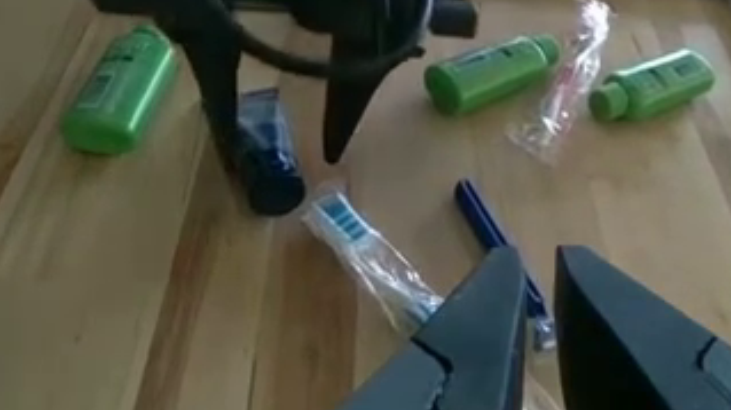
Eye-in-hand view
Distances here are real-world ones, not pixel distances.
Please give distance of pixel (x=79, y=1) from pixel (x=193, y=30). 0.221 m
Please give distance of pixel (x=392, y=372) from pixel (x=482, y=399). 0.009 m
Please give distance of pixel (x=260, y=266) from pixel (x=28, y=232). 0.109 m
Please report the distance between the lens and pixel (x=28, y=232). 0.380 m
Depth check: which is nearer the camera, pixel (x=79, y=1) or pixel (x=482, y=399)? pixel (x=482, y=399)
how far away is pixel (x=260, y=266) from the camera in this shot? 0.375 m
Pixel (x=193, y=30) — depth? 0.326 m
